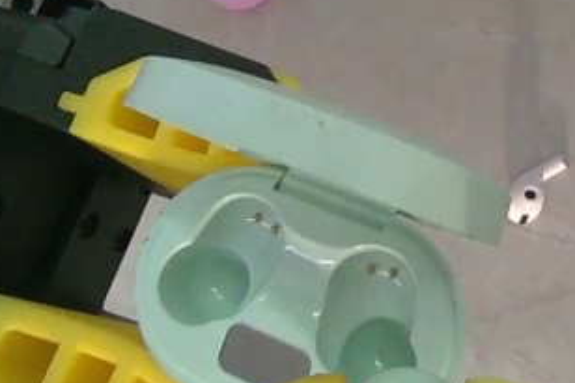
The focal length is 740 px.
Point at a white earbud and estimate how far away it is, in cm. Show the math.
Position in the image: (527, 193)
Edge pixels: (512, 221), (549, 160)
Span in the image = sqrt((549 - 512)^2 + (221 - 160)^2) = 71 px
Real span: about 3.0 cm
Distance from the camera = focal length * real span / span in the image = 740 * 3.0 / 71 = 31.3 cm
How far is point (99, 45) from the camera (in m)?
0.14
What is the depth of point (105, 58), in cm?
13.9
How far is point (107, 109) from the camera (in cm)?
13.6
